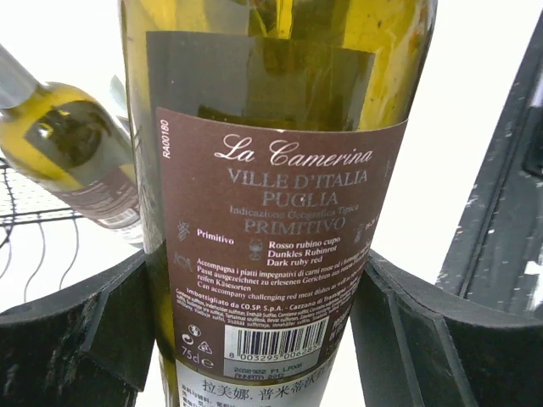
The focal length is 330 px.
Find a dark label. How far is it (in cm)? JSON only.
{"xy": [272, 211], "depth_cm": 6.7}
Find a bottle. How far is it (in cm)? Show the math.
Position in the image: (61, 140)
Edge pixels: (42, 187), (98, 104)
Apparent size = √((98 - 42)² + (187 - 104)²) = 100 px
Real size ≈ 6.9 cm
Depth = focal length · real size / apparent size = 330 · 6.9 / 100 = 22.8 cm
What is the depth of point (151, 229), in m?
0.087
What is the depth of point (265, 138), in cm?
6.0
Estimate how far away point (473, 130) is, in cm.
43.8
